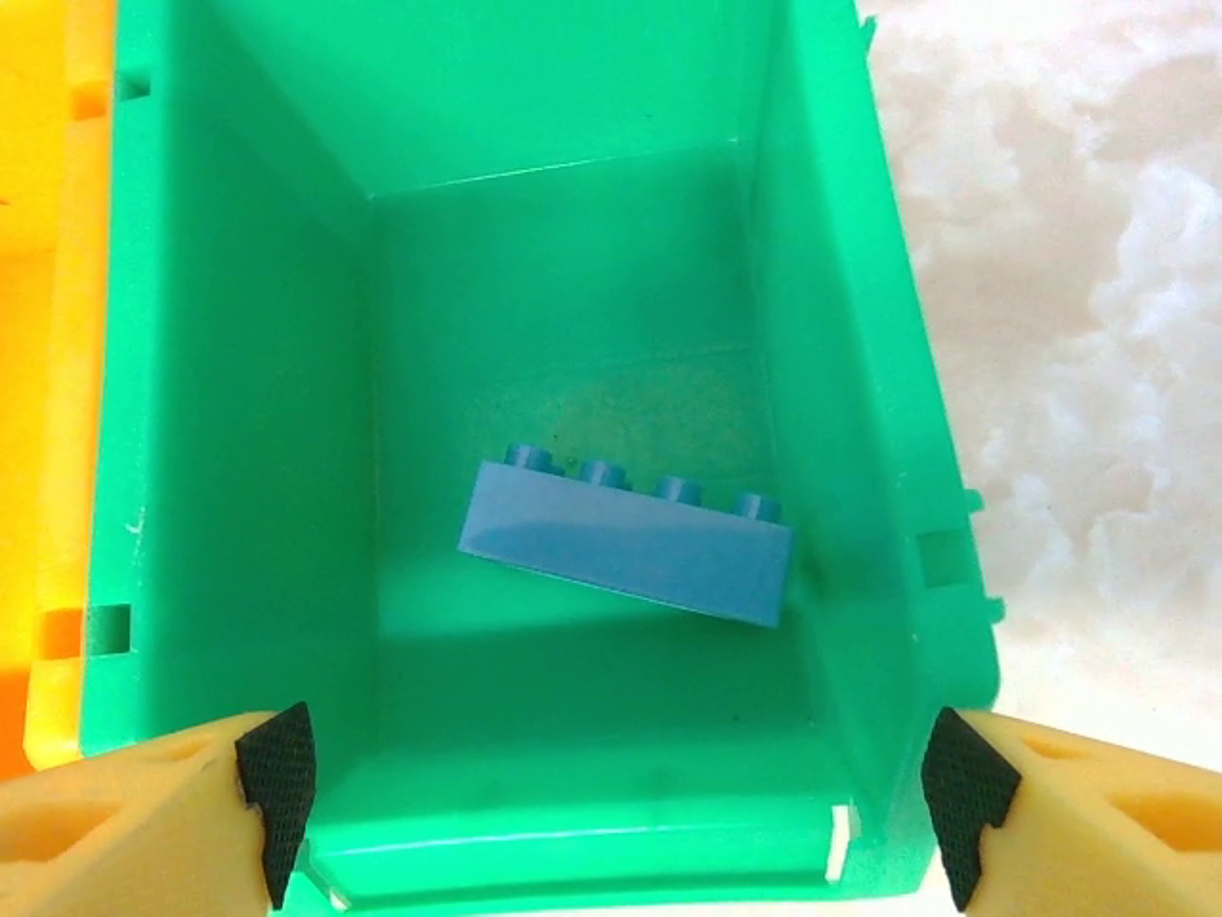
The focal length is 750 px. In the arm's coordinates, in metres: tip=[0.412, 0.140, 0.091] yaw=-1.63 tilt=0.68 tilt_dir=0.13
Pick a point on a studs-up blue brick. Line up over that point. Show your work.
Studs-up blue brick: pixel (663, 549)
Where the gripper would land: (667, 698)
Error right in the picture: about 0.002 m
Error up in the picture: about 0.030 m
Picture right, in the arm's axes = (cos(yaw), sin(yaw)) = (cos(-1.63), sin(-1.63)) = (-0.059, -0.998)
Picture up, in the arm's axes = (-sin(yaw), cos(yaw)) = (0.998, -0.059)
Move = error right * picture right + error up * picture up = 0.002 * (-0.059, -0.998) + 0.030 * (0.998, -0.059) = (0.030, -0.004) m
Target = tip + move = (0.412, 0.140) + (0.030, -0.004) = (0.442, 0.136) m
Length of the move = sqrt(0.030^2 + (-0.004)^2) = 0.030 m
Already lined up (within 0.02 m)? 0.030 >= 0.02, so no
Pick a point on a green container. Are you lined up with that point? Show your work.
Green container: pixel (426, 234)
Where the gripper would land: (667, 698)
Error right in the picture: about -0.061 m
Error up in the picture: about 0.119 m
Picture right, in the arm's axes = (cos(yaw), sin(yaw)) = (cos(-1.63), sin(-1.63)) = (-0.059, -0.998)
Picture up, in the arm's axes = (-sin(yaw), cos(yaw)) = (0.998, -0.059)
Move = error right * picture right + error up * picture up = -0.061 * (-0.059, -0.998) + 0.119 * (0.998, -0.059) = (0.122, 0.054) m
Target = tip + move = (0.412, 0.140) + (0.122, 0.054) = (0.534, 0.194) m
Length of the move = sqrt(0.122^2 + 0.054^2) = 0.133 m
Lined up (within 0.02 m)? 0.133 >= 0.02, so no
